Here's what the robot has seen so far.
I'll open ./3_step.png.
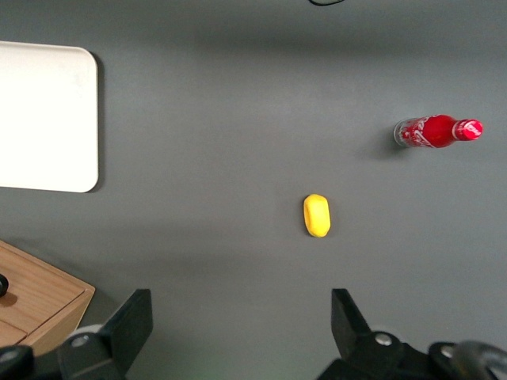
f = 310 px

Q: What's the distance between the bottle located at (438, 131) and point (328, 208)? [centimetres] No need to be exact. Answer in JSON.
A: {"value_cm": 22}
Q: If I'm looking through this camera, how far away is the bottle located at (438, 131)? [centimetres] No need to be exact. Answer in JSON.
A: {"value_cm": 44}
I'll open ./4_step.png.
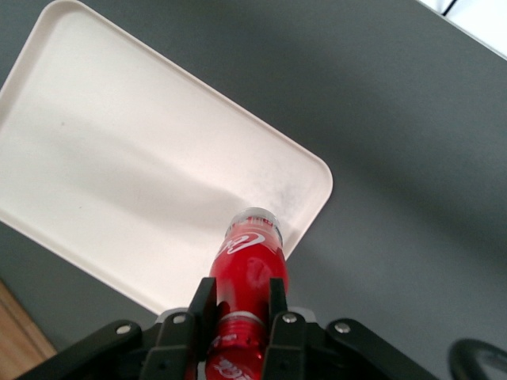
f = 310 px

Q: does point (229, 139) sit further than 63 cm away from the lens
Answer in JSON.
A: {"value": false}
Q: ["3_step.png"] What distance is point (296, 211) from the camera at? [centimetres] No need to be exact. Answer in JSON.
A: {"value_cm": 60}
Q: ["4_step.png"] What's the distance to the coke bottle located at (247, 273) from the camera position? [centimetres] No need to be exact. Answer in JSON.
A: {"value_cm": 16}
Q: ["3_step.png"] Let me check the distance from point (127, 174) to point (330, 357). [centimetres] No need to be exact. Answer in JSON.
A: {"value_cm": 57}
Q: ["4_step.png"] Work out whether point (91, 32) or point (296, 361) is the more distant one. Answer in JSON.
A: {"value": "point (91, 32)"}
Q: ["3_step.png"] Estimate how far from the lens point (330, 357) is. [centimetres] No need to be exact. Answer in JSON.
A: {"value_cm": 65}
